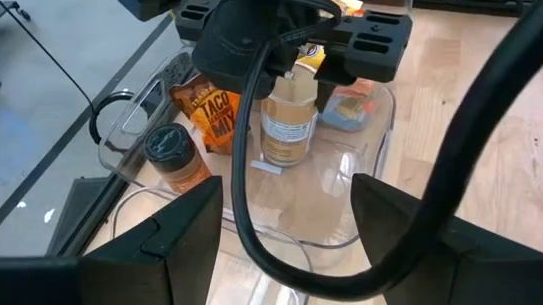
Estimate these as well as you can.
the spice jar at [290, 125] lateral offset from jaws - right: 2.3cm
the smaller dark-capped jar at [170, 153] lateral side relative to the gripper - left
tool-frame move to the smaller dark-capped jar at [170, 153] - left: 8.7cm, down: 6.6cm, forward: 17.0cm
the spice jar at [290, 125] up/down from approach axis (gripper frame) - down: 4.6cm
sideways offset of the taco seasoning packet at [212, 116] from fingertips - left: 5.7cm
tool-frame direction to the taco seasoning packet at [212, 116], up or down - down
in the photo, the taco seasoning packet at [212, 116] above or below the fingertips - above
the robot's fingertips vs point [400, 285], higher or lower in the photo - higher
